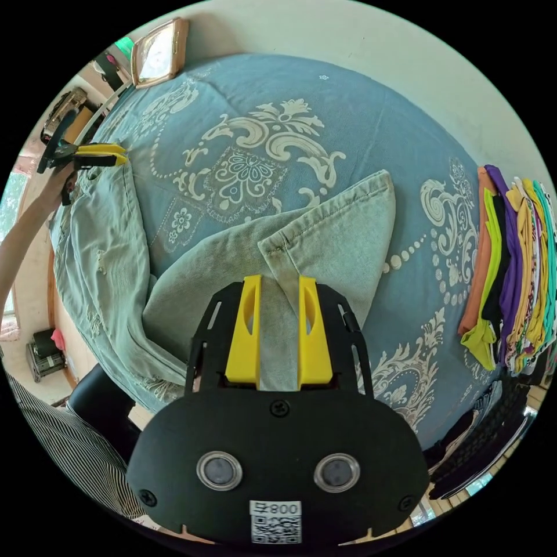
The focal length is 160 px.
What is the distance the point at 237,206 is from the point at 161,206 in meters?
0.14

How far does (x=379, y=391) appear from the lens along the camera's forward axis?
0.666ft

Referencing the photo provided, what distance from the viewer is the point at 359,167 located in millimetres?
196

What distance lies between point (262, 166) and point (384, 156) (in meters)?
0.21

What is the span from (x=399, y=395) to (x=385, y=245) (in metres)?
0.26

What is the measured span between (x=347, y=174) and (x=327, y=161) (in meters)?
0.04

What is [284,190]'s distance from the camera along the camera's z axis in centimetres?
20.3

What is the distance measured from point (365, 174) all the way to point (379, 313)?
0.678ft

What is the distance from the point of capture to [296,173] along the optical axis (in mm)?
202

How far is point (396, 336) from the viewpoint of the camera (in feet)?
0.65

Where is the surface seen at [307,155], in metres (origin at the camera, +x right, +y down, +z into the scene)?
(0.040, -0.190, 0.200)

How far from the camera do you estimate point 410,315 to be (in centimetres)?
19.8

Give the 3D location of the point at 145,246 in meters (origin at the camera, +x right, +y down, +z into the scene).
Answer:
(-0.224, -0.058, 0.211)

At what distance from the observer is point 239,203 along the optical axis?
20.6 centimetres

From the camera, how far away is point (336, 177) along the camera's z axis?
199 millimetres

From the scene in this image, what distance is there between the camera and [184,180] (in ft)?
0.69

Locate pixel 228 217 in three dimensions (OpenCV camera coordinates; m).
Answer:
(-0.072, -0.088, 0.207)

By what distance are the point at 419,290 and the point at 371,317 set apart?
3.83 inches
